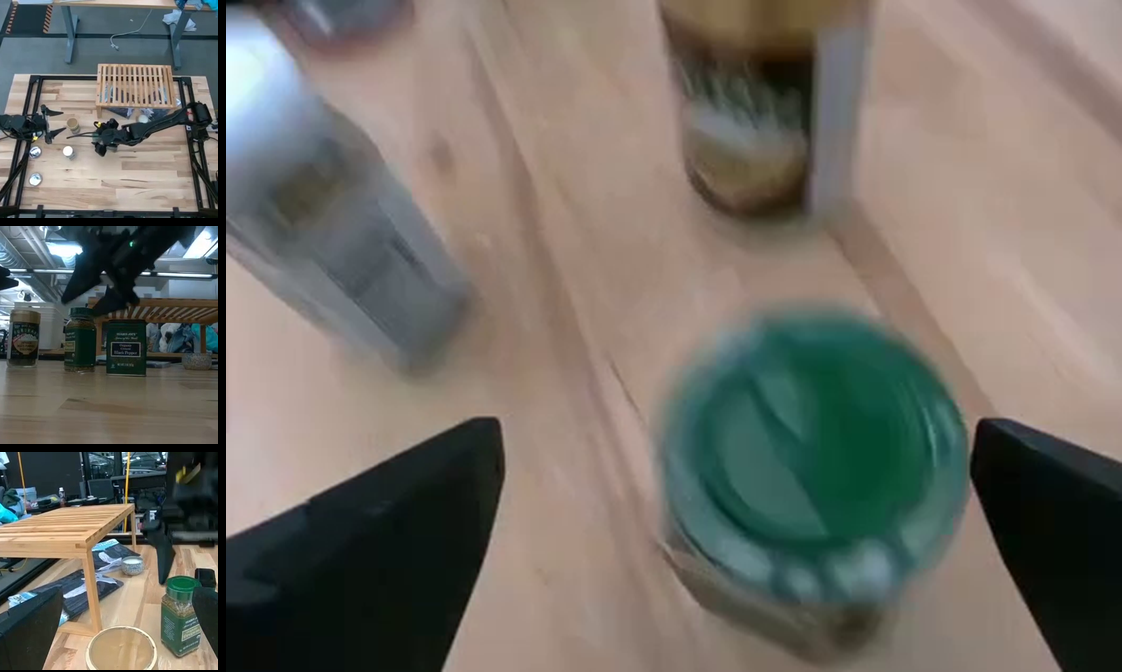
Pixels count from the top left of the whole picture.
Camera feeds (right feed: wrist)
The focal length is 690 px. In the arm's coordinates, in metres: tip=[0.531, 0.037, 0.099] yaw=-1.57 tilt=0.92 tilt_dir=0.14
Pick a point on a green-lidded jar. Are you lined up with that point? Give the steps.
Green-lidded jar: at (810, 458)
Spot straight below the gripper: (744, 453)
Error right in the image: about 0.010 m
Error up in the image: about -0.005 m
Image right, in the arm's axes = (cos(yaw), sin(yaw)) = (cos(-1.57), sin(-1.57)) = (0.001, -1.000)
Image up, in the arm's axes = (-sin(yaw), cos(yaw)) = (1.000, 0.001)
Move = error right * image right + error up * image up = 0.010 * (0.001, -1.000) + (-0.005) * (1.000, 0.001) = (-0.005, -0.010) m
Target = tip + move = (0.531, 0.037) + (-0.005, -0.010) = (0.526, 0.027) m
Distance to move = sqrt((-0.005)^2 + (-0.010)^2) = 0.011 m
Lined up (within 0.02 m)? 0.011 < 0.02, so yes
